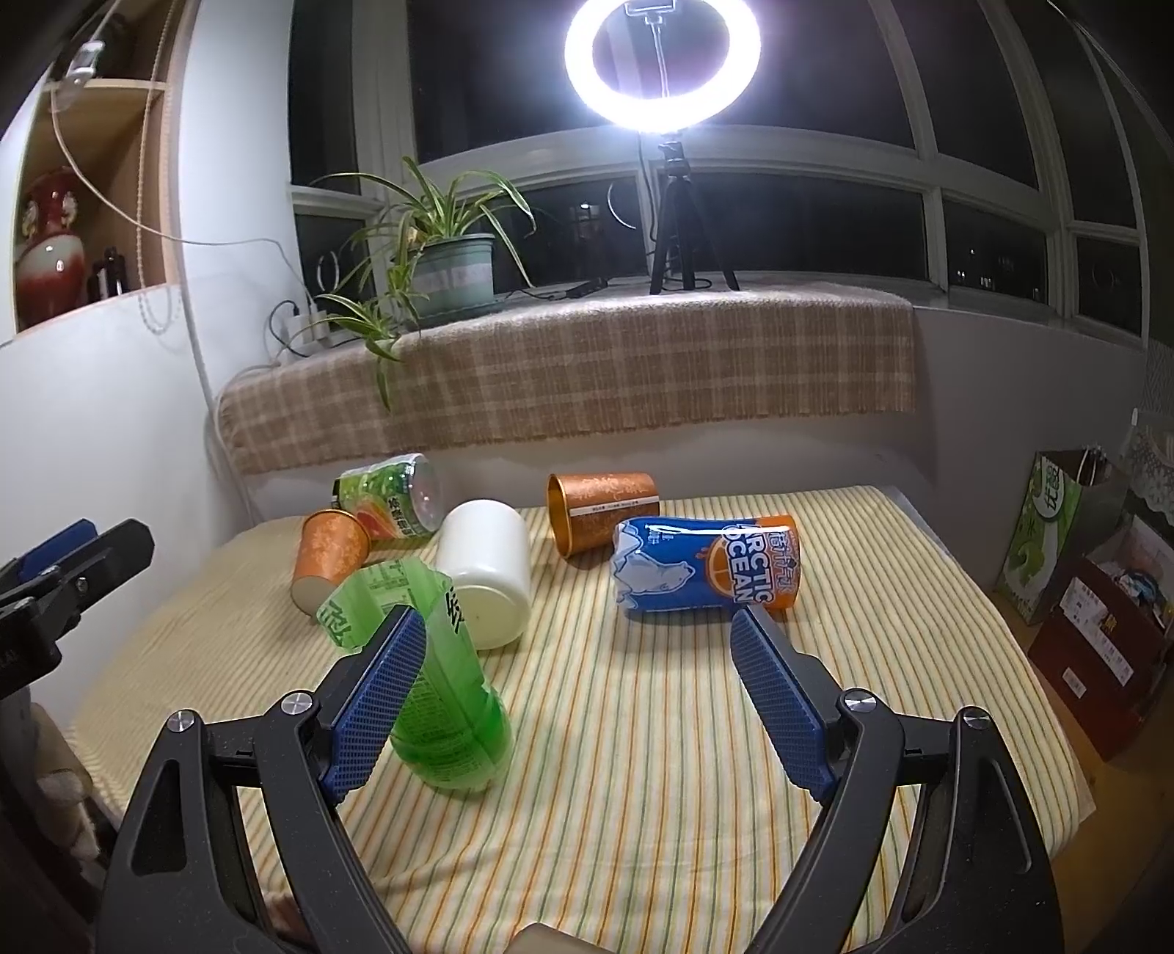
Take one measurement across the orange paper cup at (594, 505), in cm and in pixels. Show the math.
Real span ≈ 10.1 cm
Opposite edges: (549, 518), (656, 488)
Span in pixels = √((656 − 549)² + (518 − 488)²) = 111 px
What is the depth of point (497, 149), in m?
0.935
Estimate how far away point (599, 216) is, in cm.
104.8
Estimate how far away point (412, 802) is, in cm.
19.0
